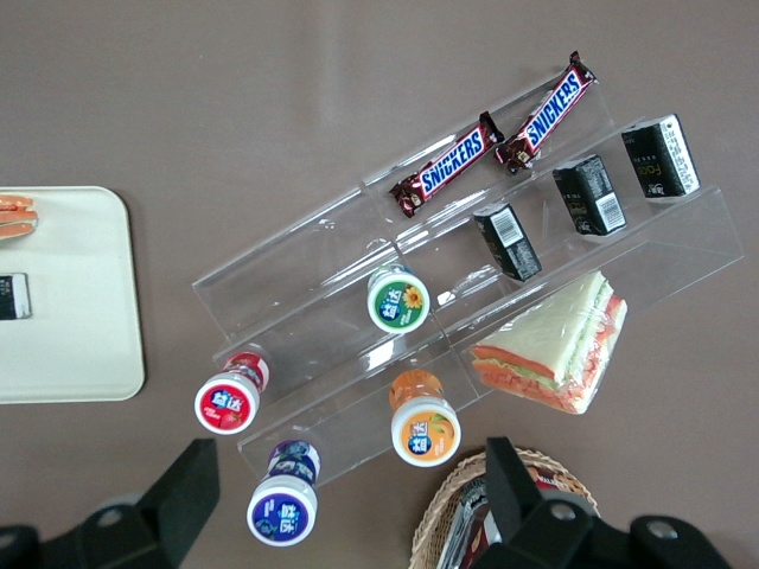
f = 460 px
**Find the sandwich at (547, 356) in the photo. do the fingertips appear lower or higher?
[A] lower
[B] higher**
[A] lower

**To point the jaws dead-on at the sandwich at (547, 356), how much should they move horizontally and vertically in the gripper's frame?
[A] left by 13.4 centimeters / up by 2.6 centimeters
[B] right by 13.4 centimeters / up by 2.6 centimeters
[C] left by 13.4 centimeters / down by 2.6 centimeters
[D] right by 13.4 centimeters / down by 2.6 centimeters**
[D] right by 13.4 centimeters / down by 2.6 centimeters

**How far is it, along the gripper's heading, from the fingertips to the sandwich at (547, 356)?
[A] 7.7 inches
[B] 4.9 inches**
[A] 7.7 inches

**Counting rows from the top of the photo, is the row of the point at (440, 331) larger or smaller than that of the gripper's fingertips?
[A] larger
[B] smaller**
[B] smaller

